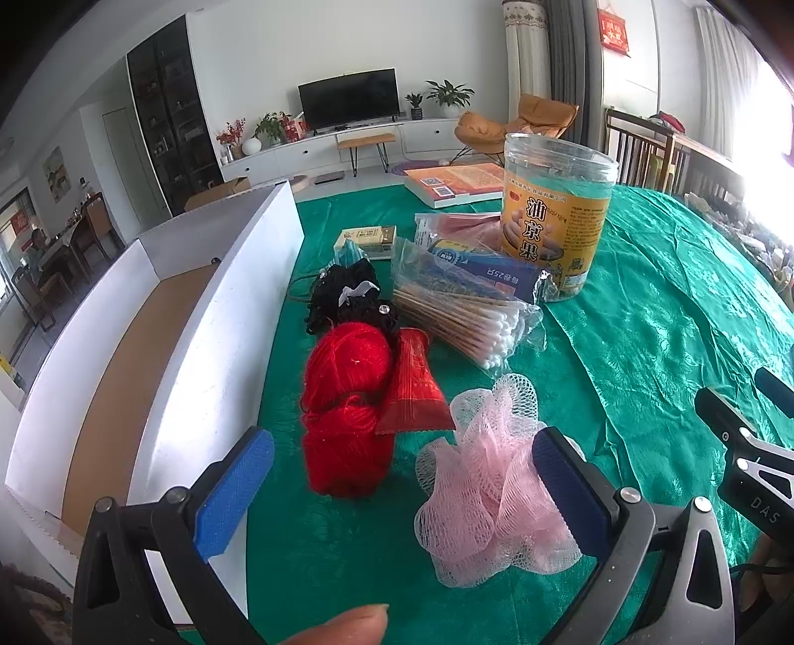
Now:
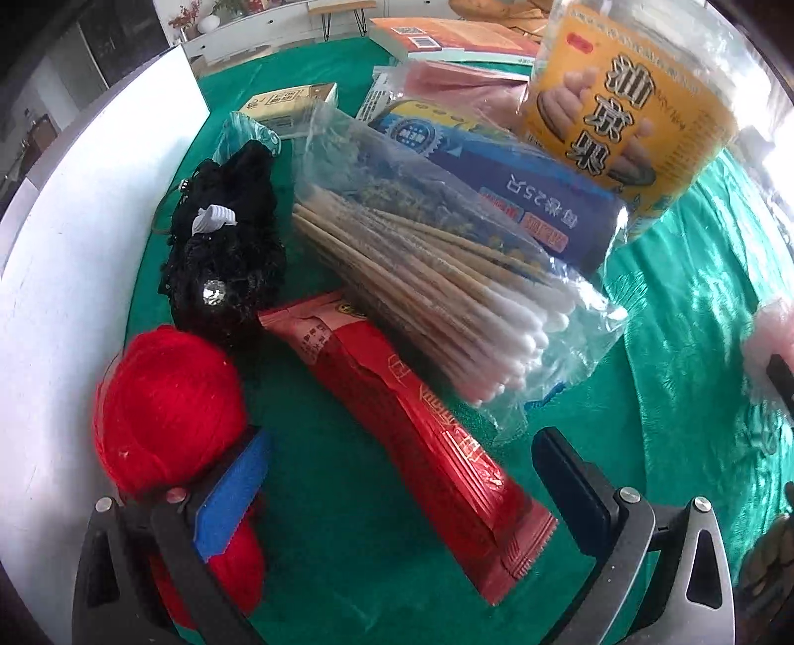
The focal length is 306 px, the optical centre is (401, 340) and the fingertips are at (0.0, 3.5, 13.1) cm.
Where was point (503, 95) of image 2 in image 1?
[490, 228]
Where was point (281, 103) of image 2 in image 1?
[367, 237]
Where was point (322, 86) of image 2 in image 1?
[388, 228]
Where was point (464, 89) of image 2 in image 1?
[470, 227]
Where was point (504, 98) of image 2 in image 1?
[491, 230]
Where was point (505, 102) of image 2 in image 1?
[492, 232]
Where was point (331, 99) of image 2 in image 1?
[395, 236]
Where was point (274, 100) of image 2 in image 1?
[361, 234]
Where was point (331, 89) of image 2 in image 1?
[394, 230]
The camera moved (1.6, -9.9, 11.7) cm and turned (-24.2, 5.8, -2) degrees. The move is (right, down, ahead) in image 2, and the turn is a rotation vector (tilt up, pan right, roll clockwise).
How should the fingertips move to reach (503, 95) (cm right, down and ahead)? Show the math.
Match in image 1: (490, 228)
Lens distortion: too large to triangulate
Depth by eye ≈ 13.9 cm
Right of the camera ≈ 6.4 cm
Down from the camera ≈ -15.6 cm
Offset = (right, down, depth) - fingertips = (6.4, -15.6, 13.9) - (0.0, 3.5, 13.1) = (6.4, -19.1, 0.8) cm
Would closing now pinch that exact spot? no
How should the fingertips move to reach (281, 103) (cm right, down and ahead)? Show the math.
Match in image 1: (367, 237)
Lens distortion: too large to triangulate
Depth by eye ≈ 15.5 cm
Right of the camera ≈ -8.5 cm
Down from the camera ≈ -16.8 cm
Offset = (right, down, depth) - fingertips = (-8.5, -16.8, 15.5) - (0.0, 3.5, 13.1) = (-8.5, -20.3, 2.4) cm
Would closing now pinch that exact spot? no
